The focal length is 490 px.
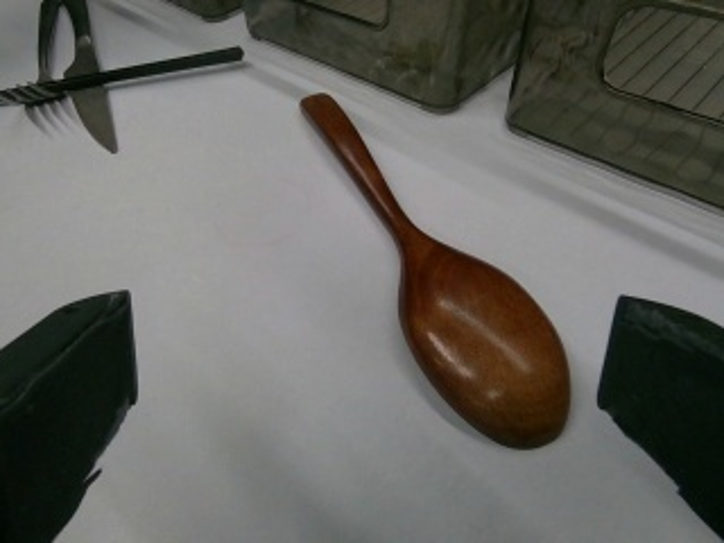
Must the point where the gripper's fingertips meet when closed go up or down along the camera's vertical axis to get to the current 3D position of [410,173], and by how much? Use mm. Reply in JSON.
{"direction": "up", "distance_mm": 47}

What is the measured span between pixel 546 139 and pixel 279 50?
15.8 cm

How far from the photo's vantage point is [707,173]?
180mm

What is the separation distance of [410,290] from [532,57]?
0.11 m

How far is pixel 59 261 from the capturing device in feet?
0.59

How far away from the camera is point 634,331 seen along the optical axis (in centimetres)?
8.1

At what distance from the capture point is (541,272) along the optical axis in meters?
0.17

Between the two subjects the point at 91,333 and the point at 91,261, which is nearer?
the point at 91,333

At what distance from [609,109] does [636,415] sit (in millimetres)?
143

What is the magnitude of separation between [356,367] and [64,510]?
0.10m

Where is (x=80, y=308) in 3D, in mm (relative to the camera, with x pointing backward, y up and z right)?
(-73, -6, -44)

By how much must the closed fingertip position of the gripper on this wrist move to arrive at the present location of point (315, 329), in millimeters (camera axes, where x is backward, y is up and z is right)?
(-46, -12, -13)

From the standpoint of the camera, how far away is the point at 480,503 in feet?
0.41

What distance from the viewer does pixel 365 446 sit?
133 millimetres

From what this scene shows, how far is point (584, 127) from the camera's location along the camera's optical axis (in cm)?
19.9

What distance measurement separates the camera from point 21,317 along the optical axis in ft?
0.54

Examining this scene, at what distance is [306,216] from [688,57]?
0.670 ft

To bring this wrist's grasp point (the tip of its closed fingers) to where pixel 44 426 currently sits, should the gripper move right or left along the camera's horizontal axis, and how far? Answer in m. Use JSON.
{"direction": "left", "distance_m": 0.037}

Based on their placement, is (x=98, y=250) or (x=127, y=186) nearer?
(x=98, y=250)

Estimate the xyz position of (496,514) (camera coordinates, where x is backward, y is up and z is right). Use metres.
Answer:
(-0.122, -0.059, 0.032)

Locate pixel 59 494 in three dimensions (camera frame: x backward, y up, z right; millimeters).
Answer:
(-61, -30, -40)

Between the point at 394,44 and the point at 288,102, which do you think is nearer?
the point at 394,44

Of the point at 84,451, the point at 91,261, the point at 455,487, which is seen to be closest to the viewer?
the point at 84,451

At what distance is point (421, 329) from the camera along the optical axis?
0.475 feet

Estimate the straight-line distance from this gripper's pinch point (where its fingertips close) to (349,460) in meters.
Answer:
0.05

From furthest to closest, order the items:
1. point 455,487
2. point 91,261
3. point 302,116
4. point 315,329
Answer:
point 302,116
point 91,261
point 315,329
point 455,487
